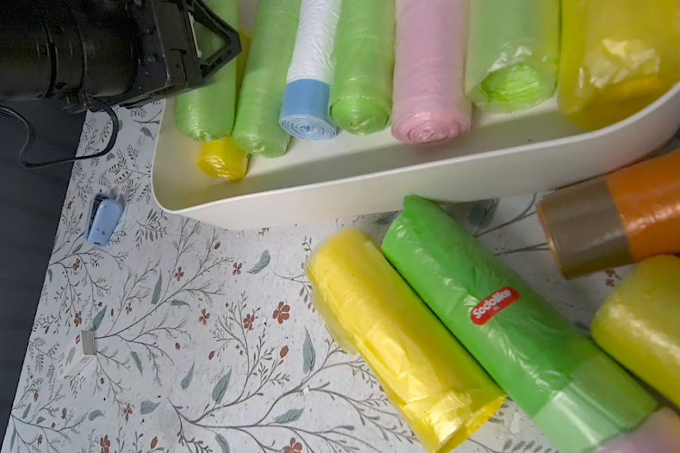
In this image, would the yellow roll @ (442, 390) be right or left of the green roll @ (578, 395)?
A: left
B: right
A
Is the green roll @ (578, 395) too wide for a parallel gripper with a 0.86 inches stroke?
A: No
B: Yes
B
